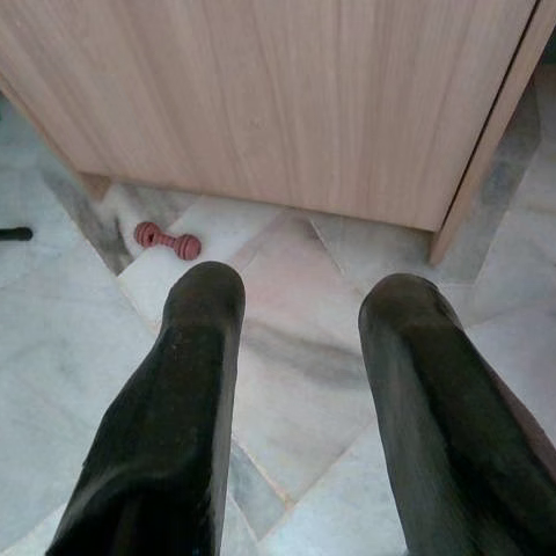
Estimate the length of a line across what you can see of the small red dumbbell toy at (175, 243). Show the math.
Actual size ≈ 11.3 cm
Edges: (136, 231), (201, 251)
Size in the image = √((201 - 136)² + (251 - 231)²) = 68 px
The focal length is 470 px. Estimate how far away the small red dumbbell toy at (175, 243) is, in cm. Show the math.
Distance = focal length × actual size / size in the image = 470 × 11.3 / 68 = 78.1 cm
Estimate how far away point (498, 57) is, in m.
0.361
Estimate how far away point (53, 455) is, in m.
0.645
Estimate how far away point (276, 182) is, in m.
0.608
